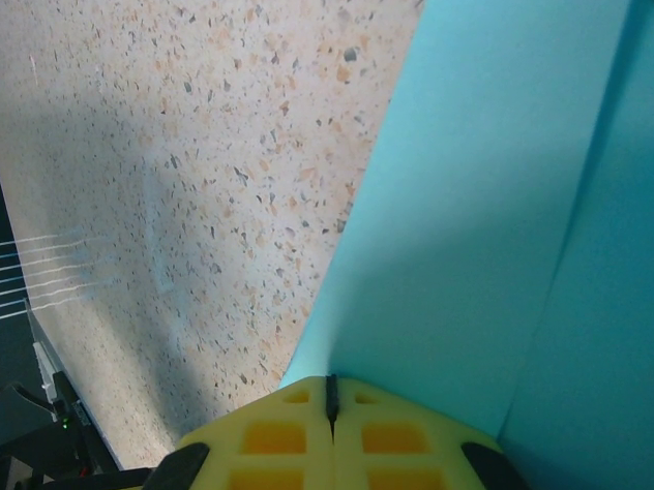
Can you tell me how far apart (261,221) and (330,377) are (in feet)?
0.14

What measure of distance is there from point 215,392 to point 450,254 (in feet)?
0.39

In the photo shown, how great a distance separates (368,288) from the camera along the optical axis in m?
0.08

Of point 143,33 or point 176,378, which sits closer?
point 143,33

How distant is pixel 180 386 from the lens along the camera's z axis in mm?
176

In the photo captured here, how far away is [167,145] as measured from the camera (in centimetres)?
13.5

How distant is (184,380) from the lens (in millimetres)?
172

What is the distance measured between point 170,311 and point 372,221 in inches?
4.82

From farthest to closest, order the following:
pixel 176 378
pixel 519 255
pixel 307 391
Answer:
1. pixel 176 378
2. pixel 307 391
3. pixel 519 255

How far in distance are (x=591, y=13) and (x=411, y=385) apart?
61 millimetres

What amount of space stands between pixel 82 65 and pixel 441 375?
7.91 inches

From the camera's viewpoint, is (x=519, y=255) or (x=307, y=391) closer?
(x=519, y=255)

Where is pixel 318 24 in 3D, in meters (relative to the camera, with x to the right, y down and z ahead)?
(-0.002, -0.041, 0.076)

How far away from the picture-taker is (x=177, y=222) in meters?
0.14

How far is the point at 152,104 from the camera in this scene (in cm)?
13.6

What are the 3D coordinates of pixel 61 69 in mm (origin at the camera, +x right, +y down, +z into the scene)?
(-136, -90, 207)

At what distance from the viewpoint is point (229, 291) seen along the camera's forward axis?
0.12m

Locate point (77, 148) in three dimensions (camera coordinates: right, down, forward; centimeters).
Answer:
(-13.4, -5.2, 21.7)

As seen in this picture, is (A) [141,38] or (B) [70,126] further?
(B) [70,126]

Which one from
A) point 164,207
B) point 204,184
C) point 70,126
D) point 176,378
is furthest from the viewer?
point 70,126

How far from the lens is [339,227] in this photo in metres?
0.08

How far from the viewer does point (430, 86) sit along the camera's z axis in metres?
0.06

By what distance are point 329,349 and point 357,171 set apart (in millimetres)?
40
